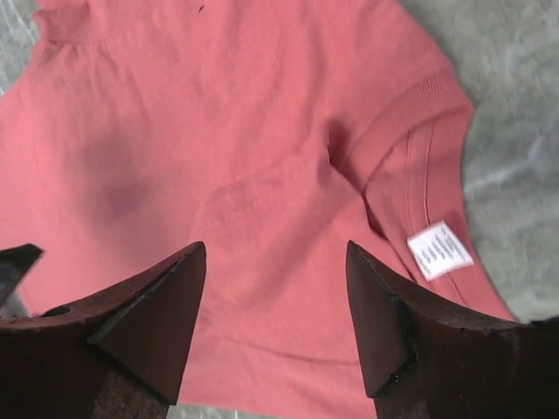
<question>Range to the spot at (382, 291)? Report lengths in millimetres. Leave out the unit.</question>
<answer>92</answer>
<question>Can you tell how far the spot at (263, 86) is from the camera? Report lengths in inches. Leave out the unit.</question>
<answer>8.5</answer>
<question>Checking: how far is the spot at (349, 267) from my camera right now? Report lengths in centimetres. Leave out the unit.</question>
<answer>13.8</answer>
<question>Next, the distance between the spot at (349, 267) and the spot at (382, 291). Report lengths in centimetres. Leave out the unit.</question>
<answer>4.6</answer>
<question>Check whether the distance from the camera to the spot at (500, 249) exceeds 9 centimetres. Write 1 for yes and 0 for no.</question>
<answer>1</answer>
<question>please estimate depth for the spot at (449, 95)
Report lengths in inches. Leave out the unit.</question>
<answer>6.7</answer>
